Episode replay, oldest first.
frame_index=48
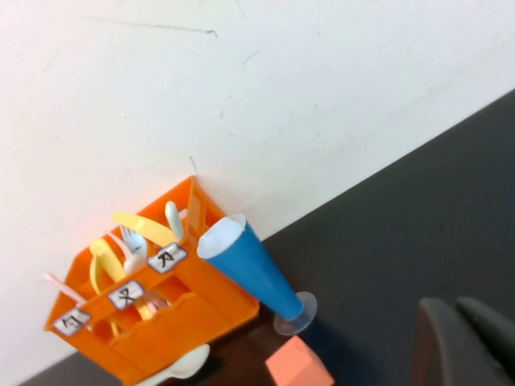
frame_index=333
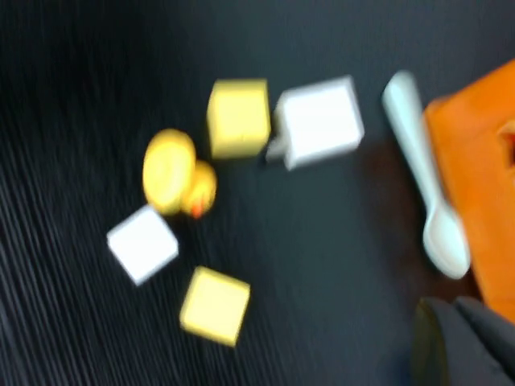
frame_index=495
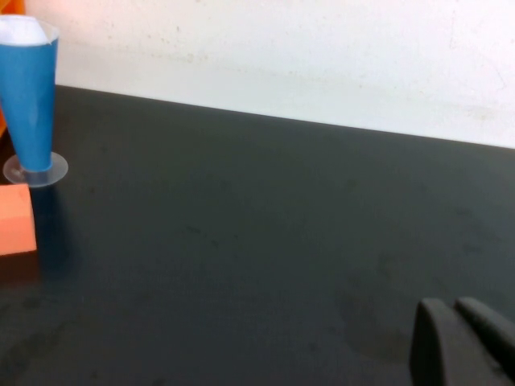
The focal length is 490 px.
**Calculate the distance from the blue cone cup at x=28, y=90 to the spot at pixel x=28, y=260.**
About 13.1cm.

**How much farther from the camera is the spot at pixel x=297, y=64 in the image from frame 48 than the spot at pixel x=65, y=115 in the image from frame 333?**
18.4cm.

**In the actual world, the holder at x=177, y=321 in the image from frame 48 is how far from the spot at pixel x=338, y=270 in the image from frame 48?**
About 18.9cm.

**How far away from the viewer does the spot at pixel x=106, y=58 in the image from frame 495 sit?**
About 55.0cm.

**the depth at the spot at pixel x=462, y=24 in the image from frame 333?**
About 43.6cm.

